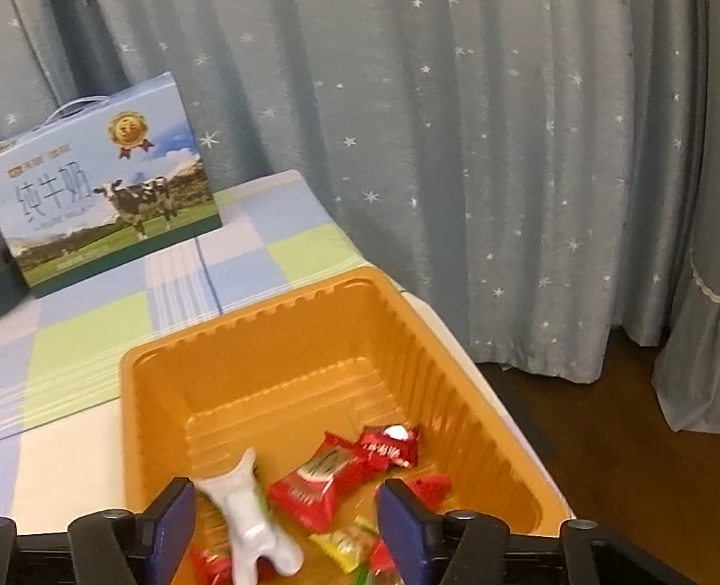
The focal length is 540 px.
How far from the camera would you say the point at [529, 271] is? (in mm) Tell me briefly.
Around 1239 mm.
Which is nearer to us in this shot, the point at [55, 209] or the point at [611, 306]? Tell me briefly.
The point at [55, 209].
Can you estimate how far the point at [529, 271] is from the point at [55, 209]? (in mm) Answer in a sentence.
My estimate is 1006 mm.
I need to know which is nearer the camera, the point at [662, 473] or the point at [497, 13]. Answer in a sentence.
The point at [497, 13] is closer.
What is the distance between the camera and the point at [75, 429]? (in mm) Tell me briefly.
Estimated at 420 mm.
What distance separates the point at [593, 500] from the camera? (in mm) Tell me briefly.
1097 mm from the camera.
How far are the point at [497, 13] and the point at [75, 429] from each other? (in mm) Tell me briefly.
Estimated: 969 mm.
